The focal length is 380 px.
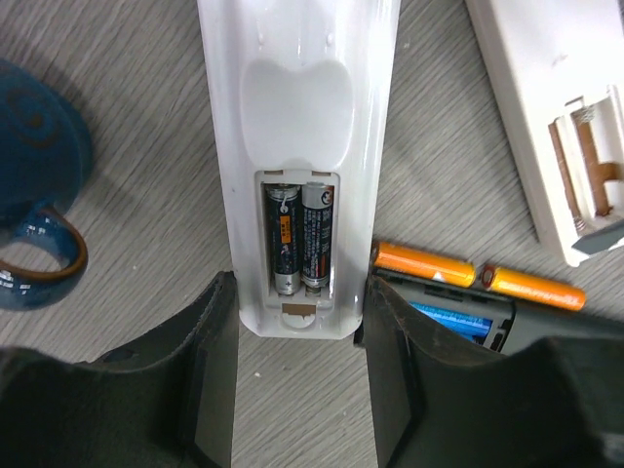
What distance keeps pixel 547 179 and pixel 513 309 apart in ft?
0.190

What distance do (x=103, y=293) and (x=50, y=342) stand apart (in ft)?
0.139

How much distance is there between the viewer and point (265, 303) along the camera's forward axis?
137 millimetres

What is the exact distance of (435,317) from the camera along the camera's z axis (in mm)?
164

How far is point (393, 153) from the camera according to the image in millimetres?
153

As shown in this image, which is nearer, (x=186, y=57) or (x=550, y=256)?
(x=186, y=57)

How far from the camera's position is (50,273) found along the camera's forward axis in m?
0.103

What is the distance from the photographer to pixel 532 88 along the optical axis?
0.125 m

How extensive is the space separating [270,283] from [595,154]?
5.07 inches

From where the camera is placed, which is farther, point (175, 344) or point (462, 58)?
point (462, 58)

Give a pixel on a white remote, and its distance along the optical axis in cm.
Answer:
[298, 146], 10.5 cm

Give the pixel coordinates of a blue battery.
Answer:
(453, 320)

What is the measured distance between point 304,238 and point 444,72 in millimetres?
82

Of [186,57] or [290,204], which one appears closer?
[290,204]

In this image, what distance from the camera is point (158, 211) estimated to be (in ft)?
0.533

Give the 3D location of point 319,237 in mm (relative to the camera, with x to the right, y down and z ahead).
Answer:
(2, 0, 122)

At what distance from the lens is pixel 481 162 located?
6.02 inches

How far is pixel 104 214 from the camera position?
16.4 cm

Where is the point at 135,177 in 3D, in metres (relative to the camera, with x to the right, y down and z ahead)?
(-0.074, -0.024, 0.158)
